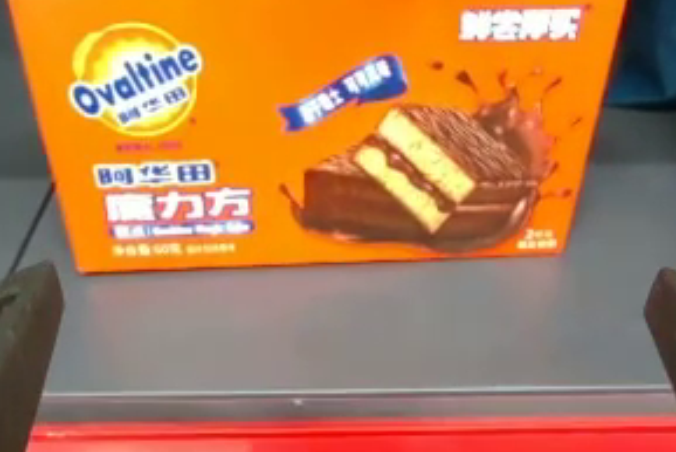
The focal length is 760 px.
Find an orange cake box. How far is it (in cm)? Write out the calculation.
Position in the image: (316, 94)
Endpoints: (37, 109), (602, 92)
Size in the image = √((602 − 37)² + (109 − 92)²) = 565 px
True size ≈ 17.7 cm
Distance from the camera = focal length × true size / size in the image = 760 × 17.7 / 565 = 23.8 cm
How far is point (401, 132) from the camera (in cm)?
24.6
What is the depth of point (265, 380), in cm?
23.5
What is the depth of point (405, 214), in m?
0.265
